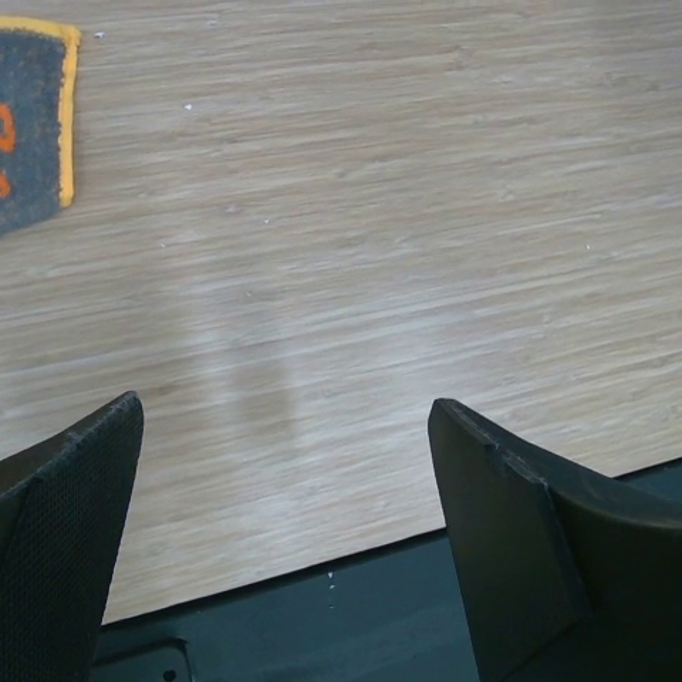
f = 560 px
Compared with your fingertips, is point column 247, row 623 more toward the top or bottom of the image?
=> bottom
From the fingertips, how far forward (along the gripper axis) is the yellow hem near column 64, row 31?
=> roughly 237mm
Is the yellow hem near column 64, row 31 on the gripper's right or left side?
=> left
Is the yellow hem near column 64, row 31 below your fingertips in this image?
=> no
